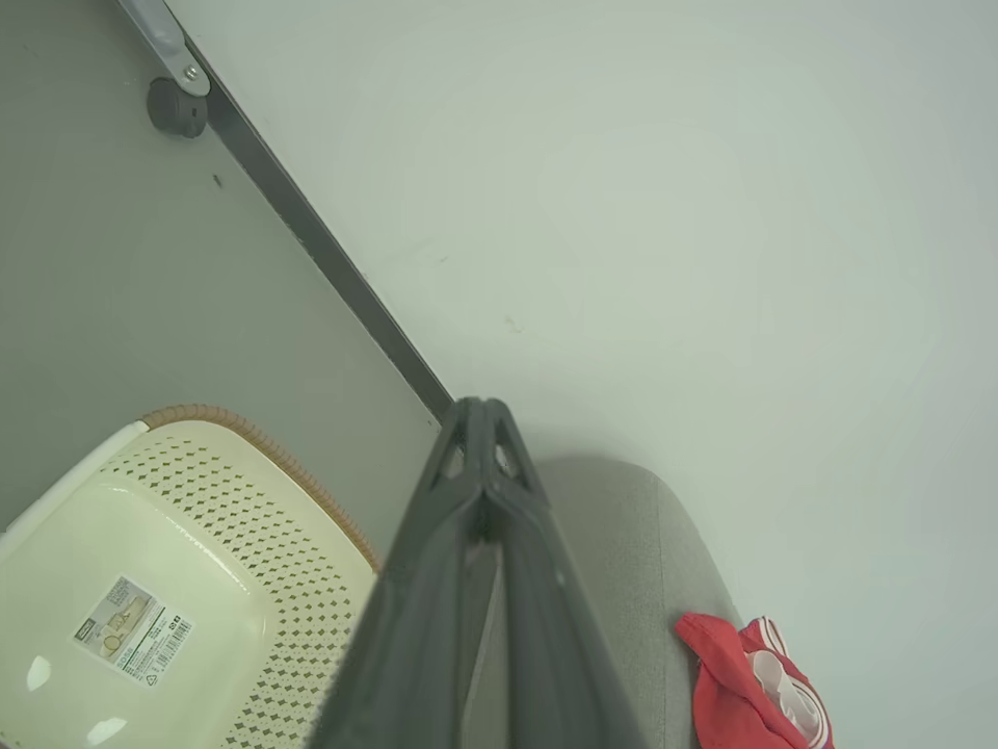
- the sticker at pixel [132, 633] broader than 40 millimeters
A) Yes
B) No
- A)
